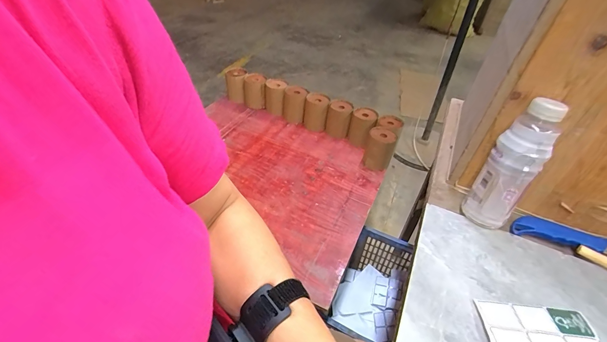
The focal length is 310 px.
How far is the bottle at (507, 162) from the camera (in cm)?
44.3
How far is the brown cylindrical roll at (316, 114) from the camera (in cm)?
105.9
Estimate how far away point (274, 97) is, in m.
1.072
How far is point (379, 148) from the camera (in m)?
0.903
